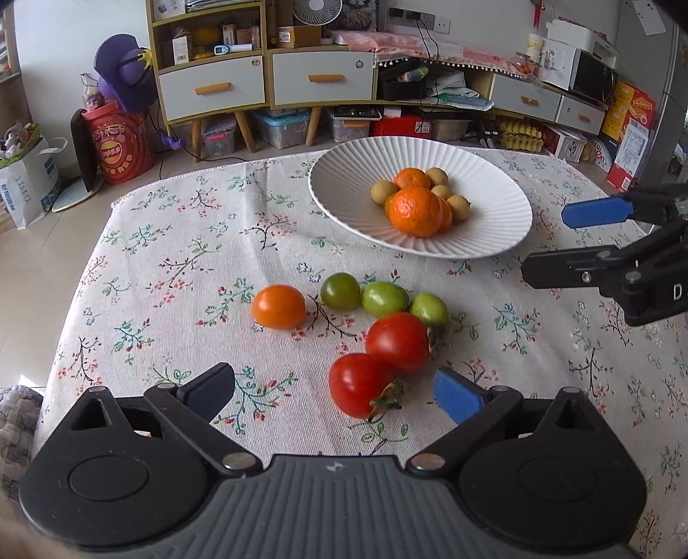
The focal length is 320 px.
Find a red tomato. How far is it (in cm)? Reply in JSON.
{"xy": [397, 338], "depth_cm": 17.8}
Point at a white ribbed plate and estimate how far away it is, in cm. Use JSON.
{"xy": [342, 177], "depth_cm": 29.8}
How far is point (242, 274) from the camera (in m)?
0.251
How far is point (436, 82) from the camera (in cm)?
104.3
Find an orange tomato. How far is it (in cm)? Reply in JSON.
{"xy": [278, 307], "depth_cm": 20.4}
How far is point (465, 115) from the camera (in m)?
1.164
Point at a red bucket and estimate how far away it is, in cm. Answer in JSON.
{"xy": [118, 134], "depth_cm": 89.1}
